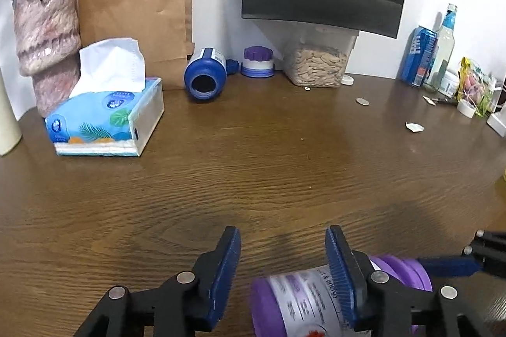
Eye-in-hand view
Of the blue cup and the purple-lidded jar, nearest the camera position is the blue cup.
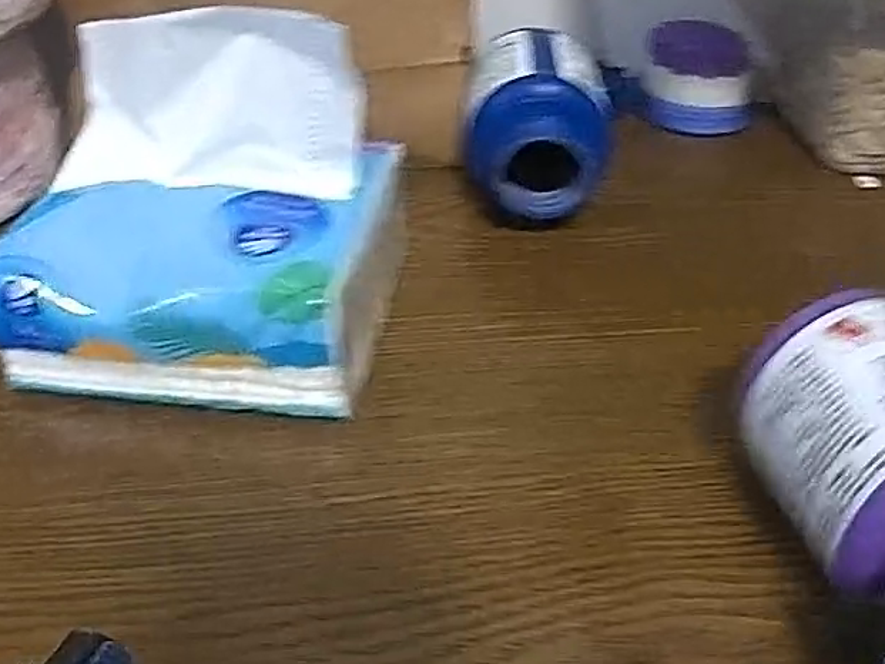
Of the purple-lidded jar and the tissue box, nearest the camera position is the tissue box.
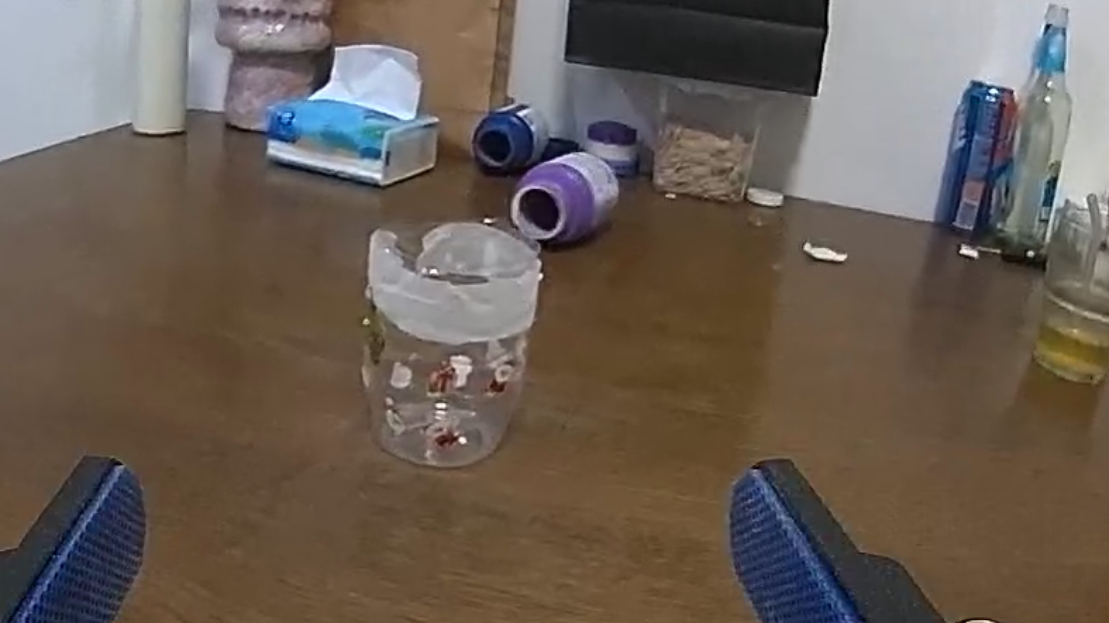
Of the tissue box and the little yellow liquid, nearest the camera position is the little yellow liquid.
